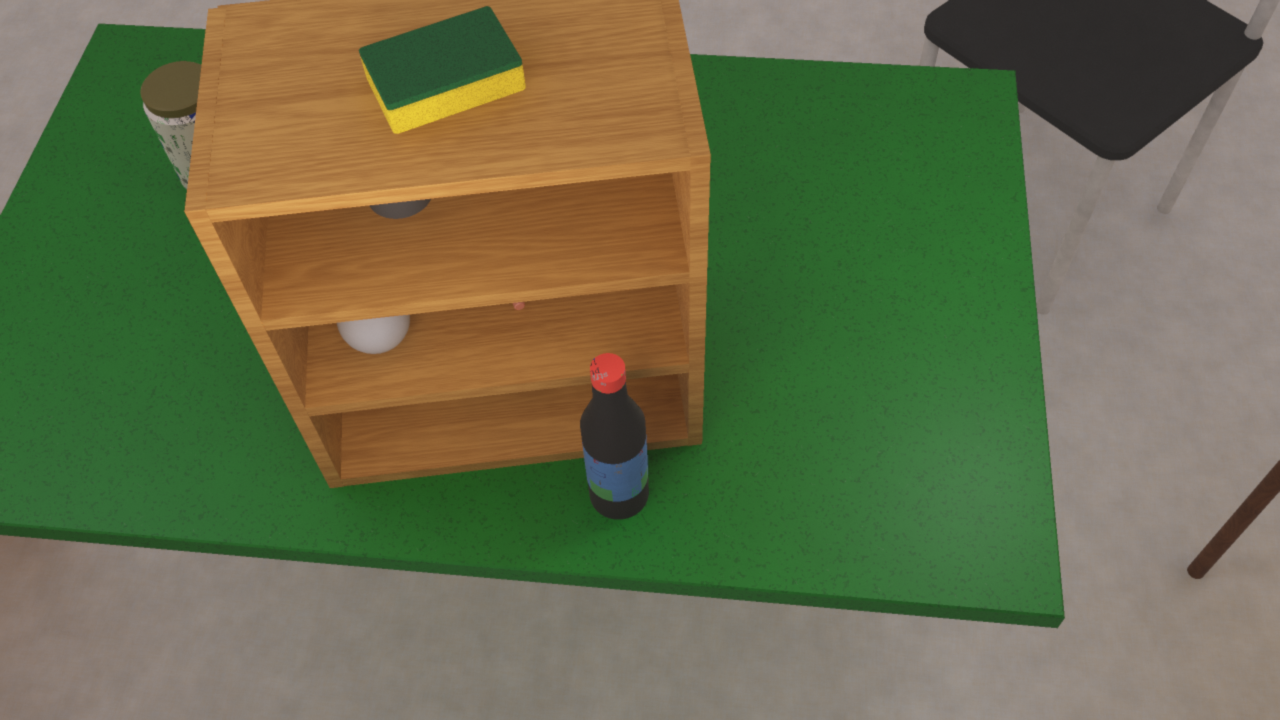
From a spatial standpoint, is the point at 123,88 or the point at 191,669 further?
the point at 191,669

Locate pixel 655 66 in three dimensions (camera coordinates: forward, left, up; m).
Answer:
(0.941, -0.012, 0.228)

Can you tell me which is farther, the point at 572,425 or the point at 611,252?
the point at 572,425

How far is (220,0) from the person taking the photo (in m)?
2.905

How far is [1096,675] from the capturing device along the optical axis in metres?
1.943

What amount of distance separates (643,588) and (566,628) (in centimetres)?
86.7

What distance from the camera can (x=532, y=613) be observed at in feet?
6.654

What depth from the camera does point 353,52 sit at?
0.959 meters

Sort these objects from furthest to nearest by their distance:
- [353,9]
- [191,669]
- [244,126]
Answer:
[191,669]
[353,9]
[244,126]

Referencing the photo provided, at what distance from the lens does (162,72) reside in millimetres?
1365

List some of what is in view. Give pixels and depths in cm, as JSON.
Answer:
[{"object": "bottle", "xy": [614, 442], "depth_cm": 108.1}]

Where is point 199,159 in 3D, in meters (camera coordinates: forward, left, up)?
(0.900, 0.327, 0.149)

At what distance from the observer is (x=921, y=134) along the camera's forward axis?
147.6cm

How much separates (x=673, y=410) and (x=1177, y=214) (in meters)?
1.640

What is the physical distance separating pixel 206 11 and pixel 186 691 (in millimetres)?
1672

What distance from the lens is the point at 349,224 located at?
1.043 metres

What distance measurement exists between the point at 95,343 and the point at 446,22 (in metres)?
0.658

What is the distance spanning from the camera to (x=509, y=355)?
1.130 metres
